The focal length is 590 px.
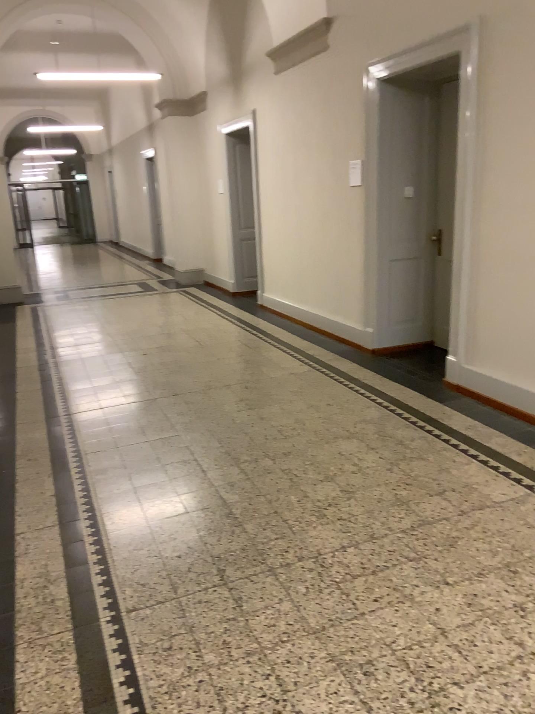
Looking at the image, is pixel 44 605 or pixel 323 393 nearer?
pixel 44 605

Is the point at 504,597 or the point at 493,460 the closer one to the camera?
the point at 504,597

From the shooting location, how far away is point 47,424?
420cm

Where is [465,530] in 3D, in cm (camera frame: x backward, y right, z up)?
(-269, 91, -82)

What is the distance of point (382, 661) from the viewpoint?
1971 millimetres

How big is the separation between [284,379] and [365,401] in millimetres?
796

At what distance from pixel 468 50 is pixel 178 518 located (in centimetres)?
339

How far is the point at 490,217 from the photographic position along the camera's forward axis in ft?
13.1

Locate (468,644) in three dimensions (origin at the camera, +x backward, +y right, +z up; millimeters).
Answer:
(-2021, 691, -1010)

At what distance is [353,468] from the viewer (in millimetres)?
3324

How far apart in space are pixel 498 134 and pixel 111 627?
11.7 feet

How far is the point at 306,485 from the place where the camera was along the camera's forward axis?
3.17 m

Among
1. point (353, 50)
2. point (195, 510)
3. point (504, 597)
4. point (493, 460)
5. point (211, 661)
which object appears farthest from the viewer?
point (353, 50)

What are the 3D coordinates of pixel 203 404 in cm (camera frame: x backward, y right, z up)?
(-440, -47, -41)

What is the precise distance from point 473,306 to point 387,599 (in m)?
2.51

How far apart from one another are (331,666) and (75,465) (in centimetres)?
210

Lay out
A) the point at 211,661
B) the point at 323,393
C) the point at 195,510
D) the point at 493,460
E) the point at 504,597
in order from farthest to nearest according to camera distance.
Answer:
1. the point at 323,393
2. the point at 493,460
3. the point at 195,510
4. the point at 504,597
5. the point at 211,661

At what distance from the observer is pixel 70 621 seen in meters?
2.22

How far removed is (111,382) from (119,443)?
1.24 metres

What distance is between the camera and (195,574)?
2467mm

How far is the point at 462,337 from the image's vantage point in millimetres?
4258

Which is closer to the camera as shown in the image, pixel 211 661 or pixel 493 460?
pixel 211 661

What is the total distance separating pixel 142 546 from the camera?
2.68 metres
